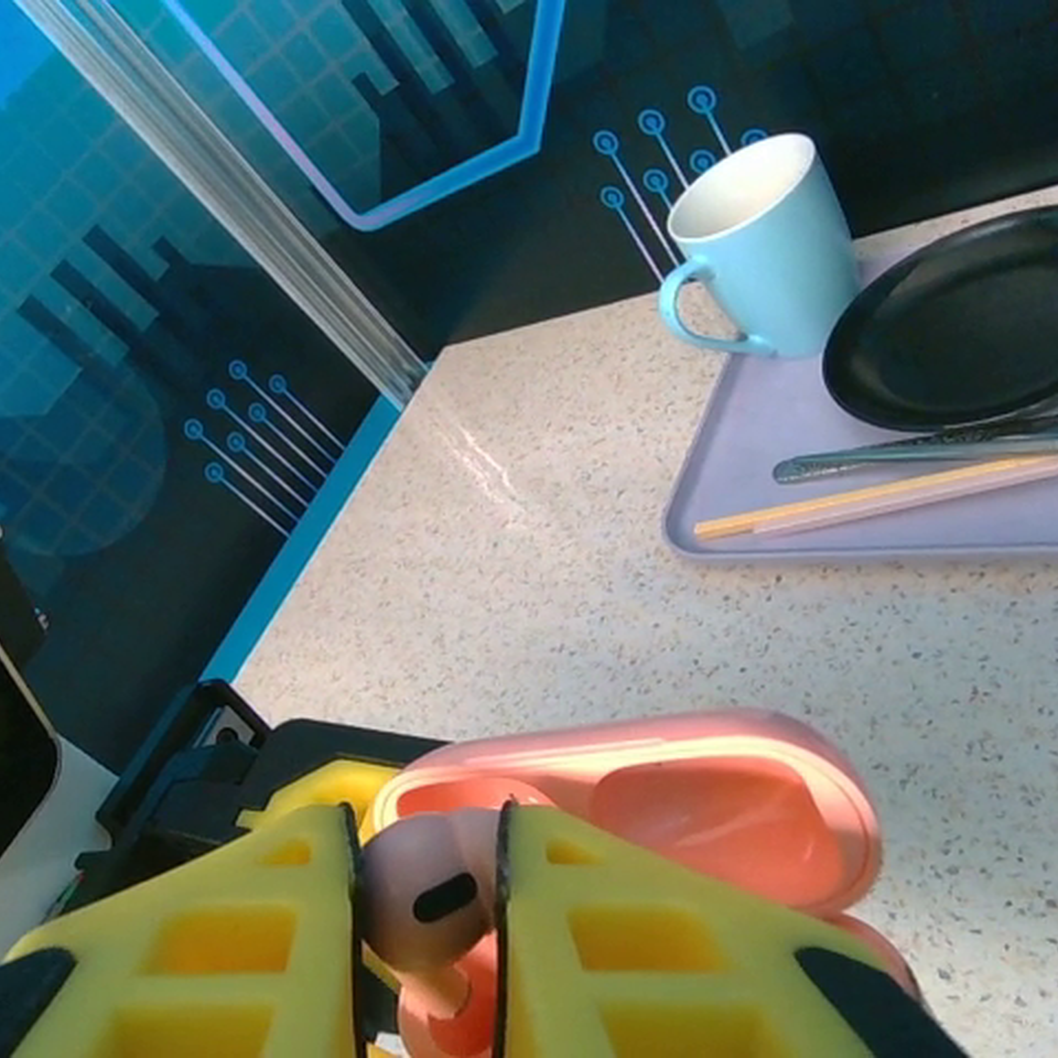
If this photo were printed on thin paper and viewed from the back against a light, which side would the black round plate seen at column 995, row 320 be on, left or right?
left

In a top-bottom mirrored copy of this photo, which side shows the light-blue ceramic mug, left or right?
right

